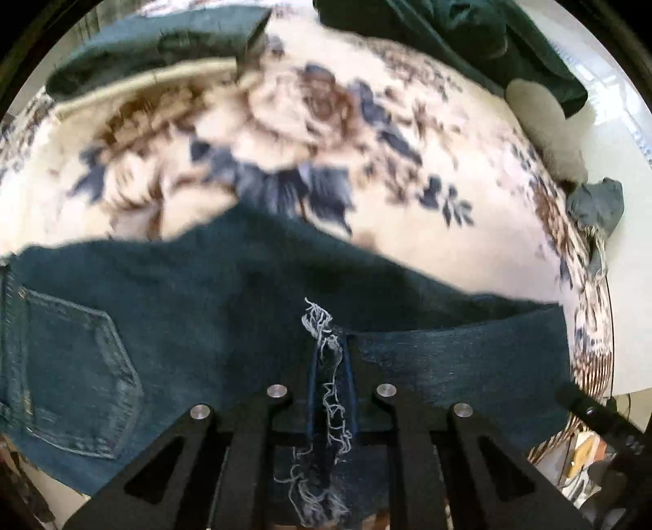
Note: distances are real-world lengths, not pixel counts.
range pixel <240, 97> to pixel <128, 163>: 13.6 cm.
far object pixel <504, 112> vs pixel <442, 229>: Pixel <504, 112>.
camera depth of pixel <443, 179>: 22.0 cm.
